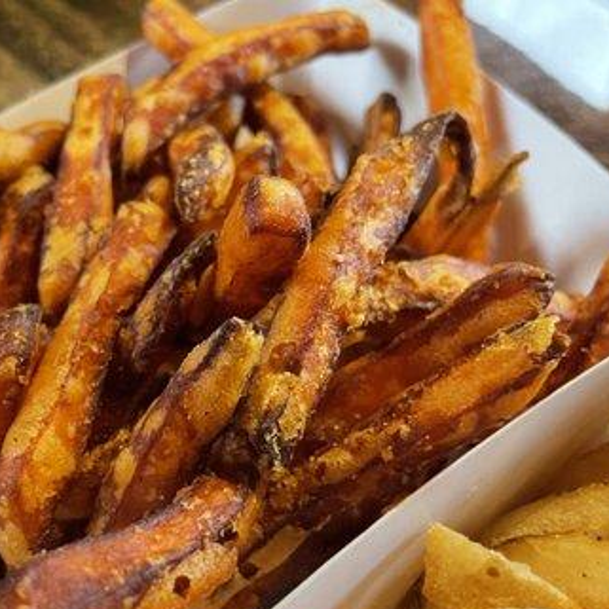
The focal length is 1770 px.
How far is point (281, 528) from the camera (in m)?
0.326
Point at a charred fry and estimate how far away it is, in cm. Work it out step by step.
Pixel: (80, 190)
Endpoints: (52, 317), (107, 74)
Size in pixels = sqrt((107 - 52)^2 + (317 - 74)^2) = 249 px
Actual size ≈ 5.1 cm
Distance = focal length * actual size / size in pixels = 1770 * 5.1 / 249 = 36.3 cm
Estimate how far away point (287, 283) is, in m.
0.319
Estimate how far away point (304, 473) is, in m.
0.319
